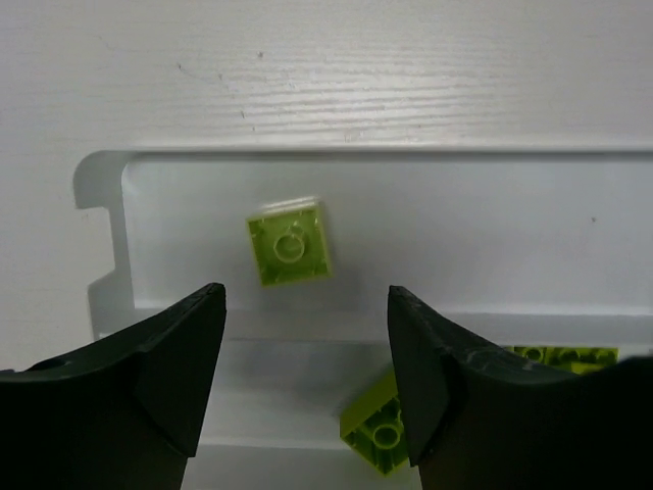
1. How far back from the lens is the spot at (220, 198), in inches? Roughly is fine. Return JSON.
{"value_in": 7}
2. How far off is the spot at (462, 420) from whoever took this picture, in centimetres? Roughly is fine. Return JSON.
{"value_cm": 7}
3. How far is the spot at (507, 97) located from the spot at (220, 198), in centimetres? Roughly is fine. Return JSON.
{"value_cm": 14}
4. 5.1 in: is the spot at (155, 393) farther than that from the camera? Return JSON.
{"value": false}
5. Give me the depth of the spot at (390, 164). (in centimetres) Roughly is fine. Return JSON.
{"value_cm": 18}
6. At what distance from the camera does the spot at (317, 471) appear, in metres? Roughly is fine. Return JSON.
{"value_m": 0.21}
